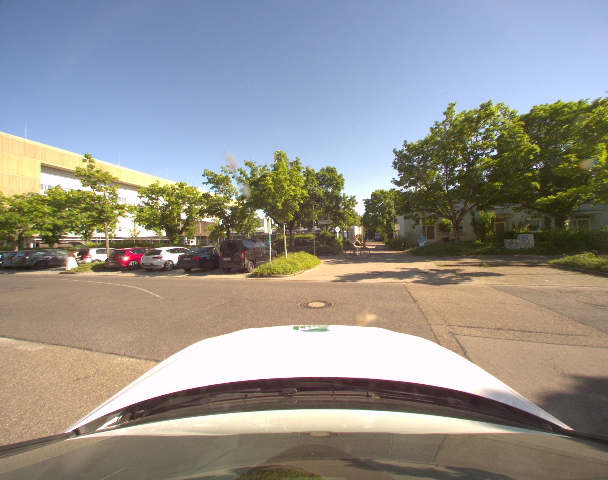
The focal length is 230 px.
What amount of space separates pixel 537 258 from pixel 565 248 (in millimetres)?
3990

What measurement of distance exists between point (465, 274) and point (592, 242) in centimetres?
1238

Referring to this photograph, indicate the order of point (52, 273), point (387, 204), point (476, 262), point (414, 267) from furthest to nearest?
1. point (387, 204)
2. point (52, 273)
3. point (476, 262)
4. point (414, 267)

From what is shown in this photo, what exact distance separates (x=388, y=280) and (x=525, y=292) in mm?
3824

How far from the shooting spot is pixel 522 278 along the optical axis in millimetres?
8184

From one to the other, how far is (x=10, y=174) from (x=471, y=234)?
326 ft

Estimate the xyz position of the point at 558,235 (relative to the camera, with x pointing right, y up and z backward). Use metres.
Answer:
(16.68, 0.22, -15.15)

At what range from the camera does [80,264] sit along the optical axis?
48.9ft

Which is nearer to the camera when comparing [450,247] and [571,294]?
[571,294]

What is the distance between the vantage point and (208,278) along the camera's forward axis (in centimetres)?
1105

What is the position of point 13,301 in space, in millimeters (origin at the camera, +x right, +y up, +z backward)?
(-8972, -1876, -6930)

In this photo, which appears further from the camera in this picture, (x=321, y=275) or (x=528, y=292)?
(x=321, y=275)

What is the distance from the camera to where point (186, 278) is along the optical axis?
1094 centimetres

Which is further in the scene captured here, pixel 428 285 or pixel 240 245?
pixel 240 245

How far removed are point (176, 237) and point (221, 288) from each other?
2248 centimetres

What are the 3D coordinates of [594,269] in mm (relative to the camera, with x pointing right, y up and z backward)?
(11208, -1211, -8909)

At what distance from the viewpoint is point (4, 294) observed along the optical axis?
8151 millimetres

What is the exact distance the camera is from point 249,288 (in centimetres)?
780

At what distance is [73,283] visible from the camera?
1039 cm

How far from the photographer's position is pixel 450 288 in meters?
6.99

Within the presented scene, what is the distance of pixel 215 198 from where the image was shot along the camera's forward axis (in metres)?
23.8

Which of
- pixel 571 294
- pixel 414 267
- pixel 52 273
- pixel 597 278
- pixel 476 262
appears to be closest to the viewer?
pixel 571 294

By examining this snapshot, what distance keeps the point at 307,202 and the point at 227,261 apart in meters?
10.9
